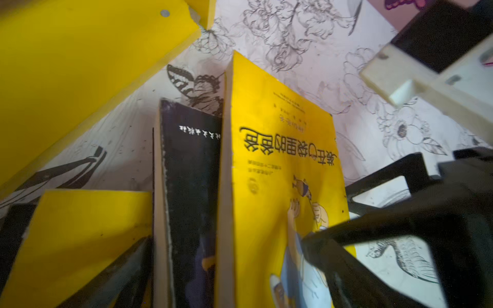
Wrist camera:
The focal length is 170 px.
For a loop over y counting up from 0 in top-left-origin pixel coordinates, which is reached first, the dark portrait book at <187, 131> or the yellow cartoon book at <283, 191>?
=> the dark portrait book
Would light from a torch held at the dark portrait book at <187, 131> have to travel left or right across the picture to reach the yellow cartoon book at <283, 191>?
=> right
